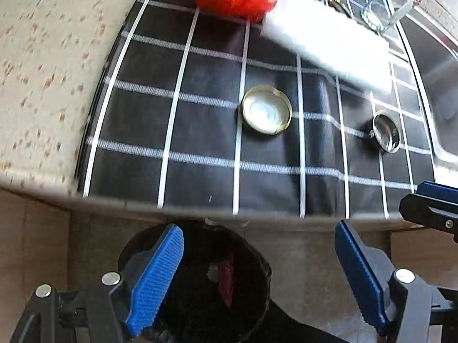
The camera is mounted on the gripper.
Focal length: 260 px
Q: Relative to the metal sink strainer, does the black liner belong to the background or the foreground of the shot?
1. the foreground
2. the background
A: 2. the background
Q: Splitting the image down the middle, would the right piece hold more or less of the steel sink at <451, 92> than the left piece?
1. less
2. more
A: 2. more
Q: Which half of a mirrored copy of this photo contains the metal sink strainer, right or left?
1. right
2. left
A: 2. left
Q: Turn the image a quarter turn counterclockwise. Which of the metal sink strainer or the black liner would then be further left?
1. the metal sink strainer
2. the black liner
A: 1. the metal sink strainer
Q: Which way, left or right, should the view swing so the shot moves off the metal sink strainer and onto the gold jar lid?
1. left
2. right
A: 1. left
